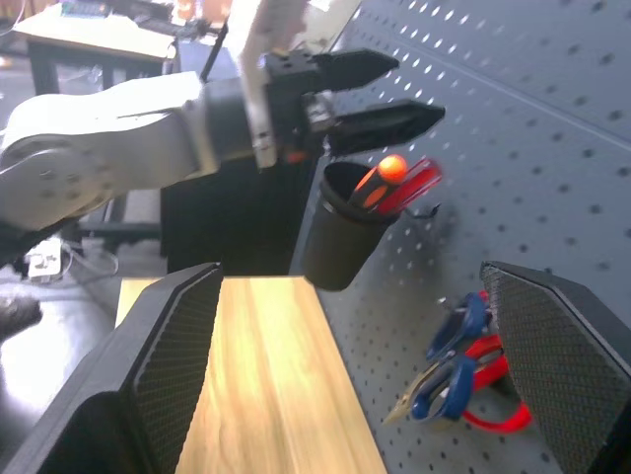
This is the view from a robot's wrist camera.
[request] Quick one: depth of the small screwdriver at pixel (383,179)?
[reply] I'd say 0.298 m.
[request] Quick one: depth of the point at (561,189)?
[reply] I'd say 0.254 m.
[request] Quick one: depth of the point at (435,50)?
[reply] I'd say 0.376 m.
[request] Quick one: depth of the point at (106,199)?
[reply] I'd say 0.250 m.
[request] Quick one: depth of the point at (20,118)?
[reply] I'd say 0.219 m.
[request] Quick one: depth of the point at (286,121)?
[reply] I'd say 0.246 m.
